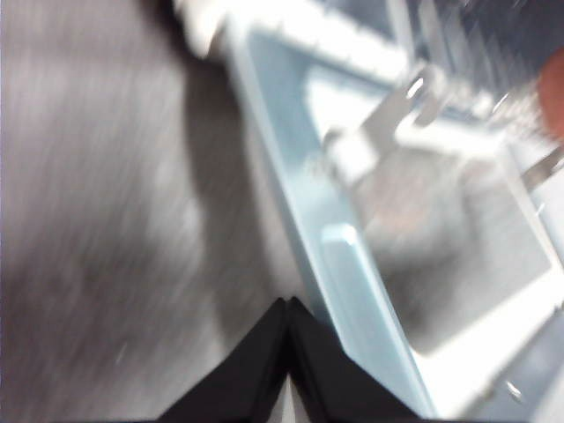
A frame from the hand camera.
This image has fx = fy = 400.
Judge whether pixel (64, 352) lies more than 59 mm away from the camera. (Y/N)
Y.
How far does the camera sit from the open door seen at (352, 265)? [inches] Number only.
5
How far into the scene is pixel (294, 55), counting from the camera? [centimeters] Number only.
18
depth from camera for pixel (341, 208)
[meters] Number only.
0.15
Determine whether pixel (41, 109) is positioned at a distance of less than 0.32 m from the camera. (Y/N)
Y.
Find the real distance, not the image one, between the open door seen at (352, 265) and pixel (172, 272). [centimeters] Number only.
7
